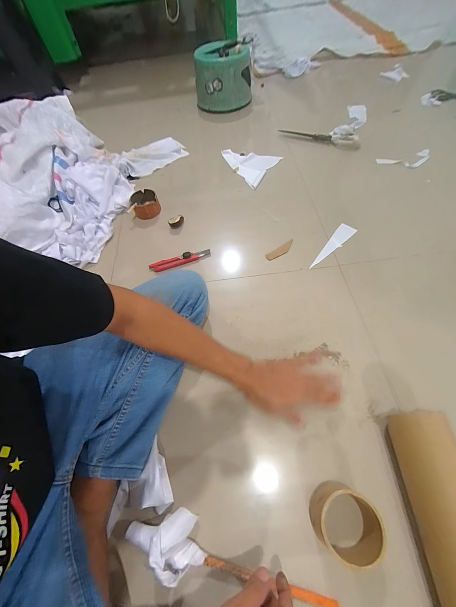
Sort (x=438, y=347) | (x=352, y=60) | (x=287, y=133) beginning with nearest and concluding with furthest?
(x=438, y=347)
(x=287, y=133)
(x=352, y=60)

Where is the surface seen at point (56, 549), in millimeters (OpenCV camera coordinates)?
(-217, 312, 314)

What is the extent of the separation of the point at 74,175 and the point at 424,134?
136.3 cm

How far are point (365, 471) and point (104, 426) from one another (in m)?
0.45

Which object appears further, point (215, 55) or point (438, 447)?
point (215, 55)

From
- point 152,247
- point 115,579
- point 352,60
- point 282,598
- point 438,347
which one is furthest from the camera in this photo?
point 352,60

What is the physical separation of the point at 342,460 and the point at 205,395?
0.26m

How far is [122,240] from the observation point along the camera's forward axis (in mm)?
747

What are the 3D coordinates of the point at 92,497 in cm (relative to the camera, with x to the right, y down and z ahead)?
(-21.4, 30.6, 39.1)

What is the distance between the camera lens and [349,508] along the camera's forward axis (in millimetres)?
402

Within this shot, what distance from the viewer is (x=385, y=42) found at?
1485mm

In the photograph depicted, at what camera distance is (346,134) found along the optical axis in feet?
3.06

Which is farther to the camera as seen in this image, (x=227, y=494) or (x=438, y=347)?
(x=438, y=347)

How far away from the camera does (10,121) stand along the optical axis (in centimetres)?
89.5

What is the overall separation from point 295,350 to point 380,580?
1.154 ft

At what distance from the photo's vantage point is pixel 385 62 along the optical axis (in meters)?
1.39

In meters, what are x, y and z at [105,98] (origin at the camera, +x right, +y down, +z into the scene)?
(-0.658, -1.098, 1.316)

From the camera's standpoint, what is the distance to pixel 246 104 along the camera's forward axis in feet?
3.80

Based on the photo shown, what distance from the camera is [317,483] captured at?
425 millimetres

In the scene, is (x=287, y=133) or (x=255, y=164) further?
(x=287, y=133)

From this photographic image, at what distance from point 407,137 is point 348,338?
1.03 metres

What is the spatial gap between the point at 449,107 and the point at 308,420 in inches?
54.11

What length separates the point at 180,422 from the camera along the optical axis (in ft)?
1.57
